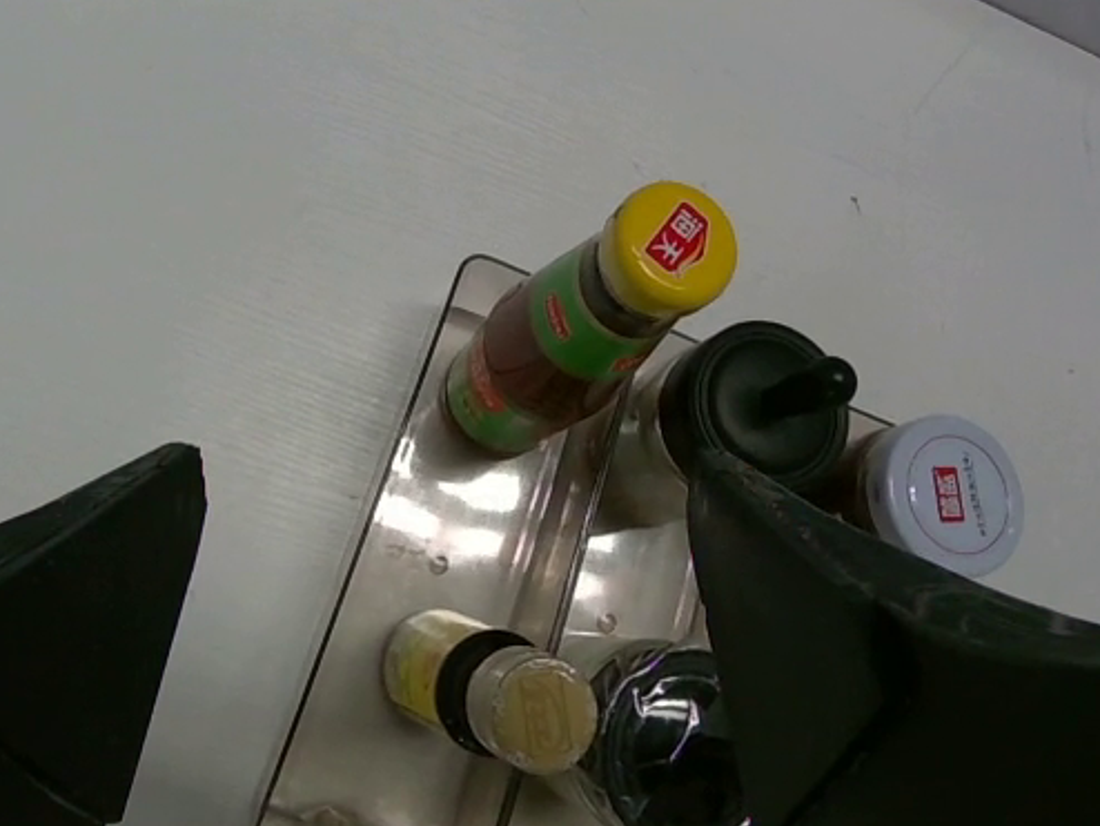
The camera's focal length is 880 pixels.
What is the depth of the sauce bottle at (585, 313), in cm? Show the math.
Real size: about 3.9 cm
Edges: (544, 270), (636, 367)
Size in pixels = sqrt((636 - 544)^2 + (367 - 270)^2) = 134 px
Distance from the camera = focal length * real size / size in pixels = 880 * 3.9 / 134 = 25.6 cm
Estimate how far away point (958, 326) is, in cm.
46.2
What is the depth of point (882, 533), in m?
0.323
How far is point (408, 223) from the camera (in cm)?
40.6
